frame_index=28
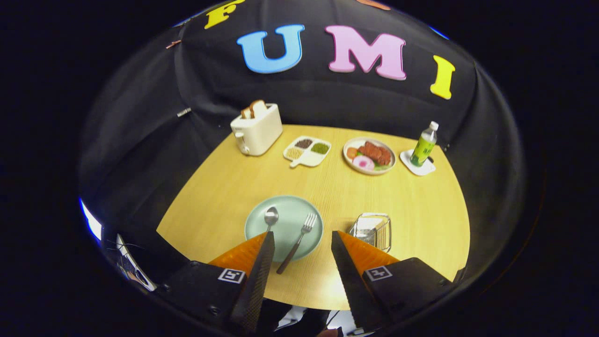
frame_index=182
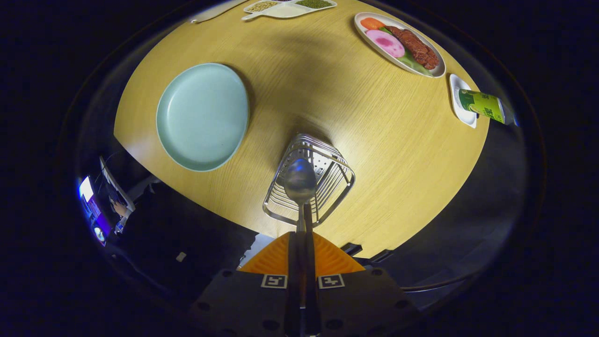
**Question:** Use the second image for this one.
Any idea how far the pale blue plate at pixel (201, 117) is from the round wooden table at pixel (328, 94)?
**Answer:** Around 0.213m.

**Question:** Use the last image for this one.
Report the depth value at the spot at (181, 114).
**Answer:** Around 0.194m.

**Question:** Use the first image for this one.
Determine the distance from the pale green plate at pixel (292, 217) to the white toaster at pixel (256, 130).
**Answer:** Around 0.379m.

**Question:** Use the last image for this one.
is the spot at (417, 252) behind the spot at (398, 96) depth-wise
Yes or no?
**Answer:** Yes.

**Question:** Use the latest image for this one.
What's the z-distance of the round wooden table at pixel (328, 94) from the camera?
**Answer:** Around 0.196m.

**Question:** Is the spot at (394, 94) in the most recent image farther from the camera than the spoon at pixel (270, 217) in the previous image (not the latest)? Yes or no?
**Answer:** No.

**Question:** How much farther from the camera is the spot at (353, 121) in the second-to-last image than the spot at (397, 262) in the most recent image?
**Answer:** 0.309m.

